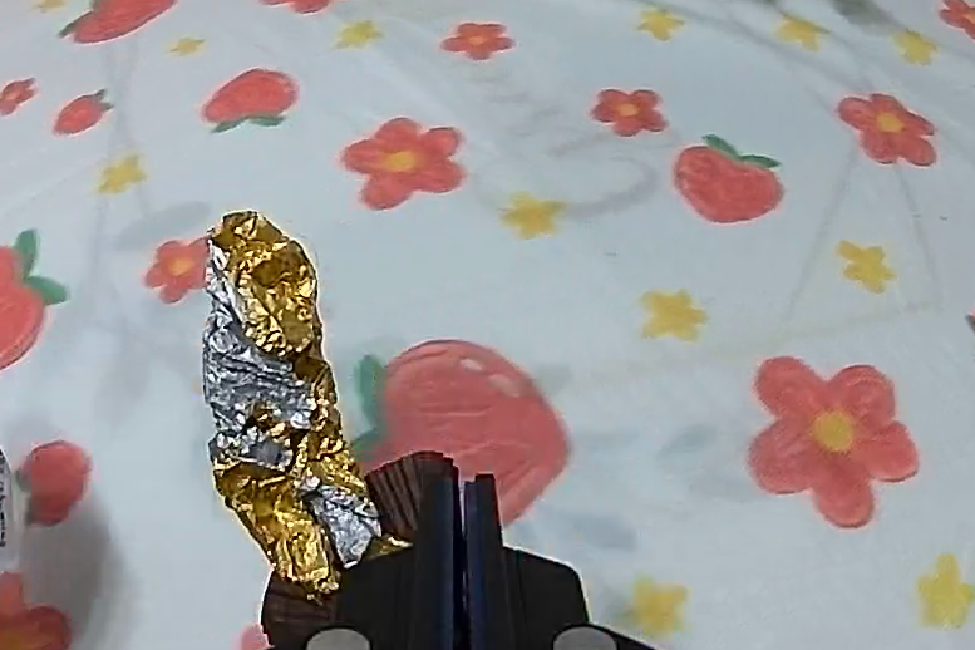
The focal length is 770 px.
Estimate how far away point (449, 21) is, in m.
0.406
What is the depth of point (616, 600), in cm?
22.5
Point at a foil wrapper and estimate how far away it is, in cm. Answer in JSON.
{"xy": [272, 402], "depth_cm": 12.5}
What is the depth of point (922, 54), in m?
0.371
